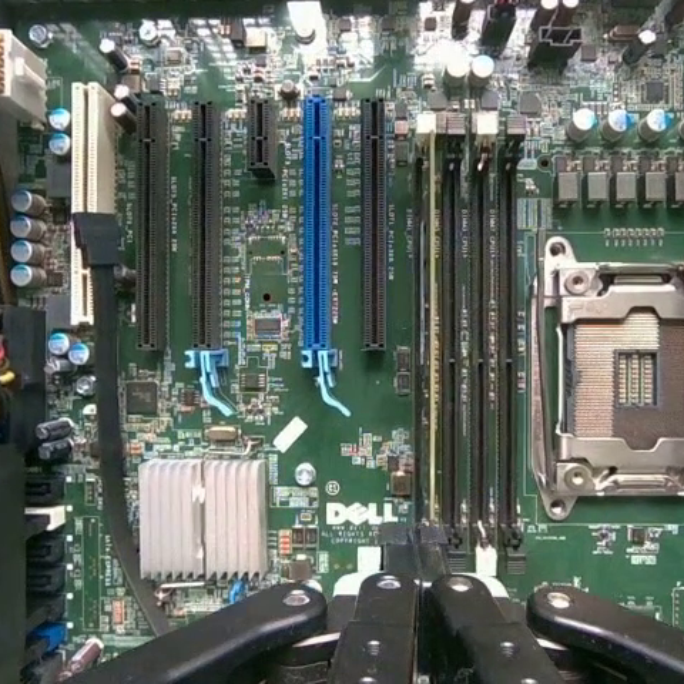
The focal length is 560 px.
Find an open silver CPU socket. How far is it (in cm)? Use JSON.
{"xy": [636, 376], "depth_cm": 20.5}
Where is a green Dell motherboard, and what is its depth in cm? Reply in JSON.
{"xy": [274, 272], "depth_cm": 21.0}
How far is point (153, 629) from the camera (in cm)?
20.3
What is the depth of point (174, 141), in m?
0.211
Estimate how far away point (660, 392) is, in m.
0.204
